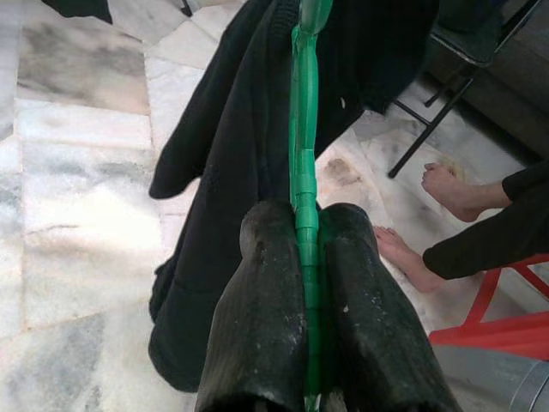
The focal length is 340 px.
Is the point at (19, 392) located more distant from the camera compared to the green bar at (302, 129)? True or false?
true
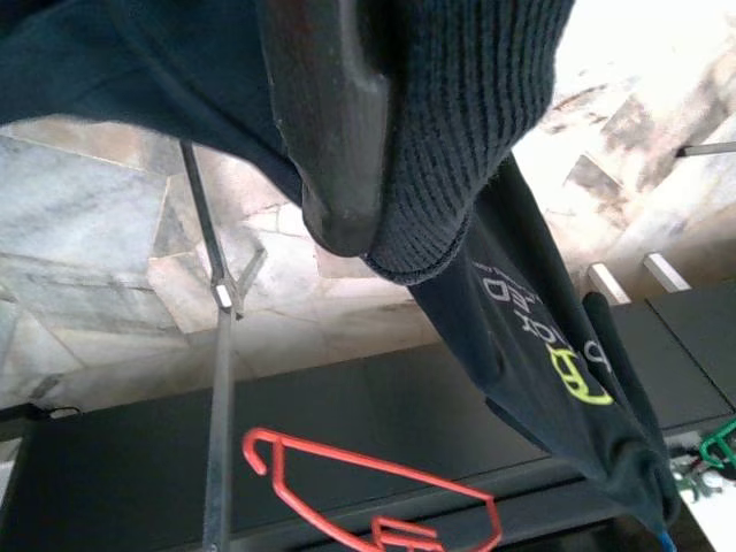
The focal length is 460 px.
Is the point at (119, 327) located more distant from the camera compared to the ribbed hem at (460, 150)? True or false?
true
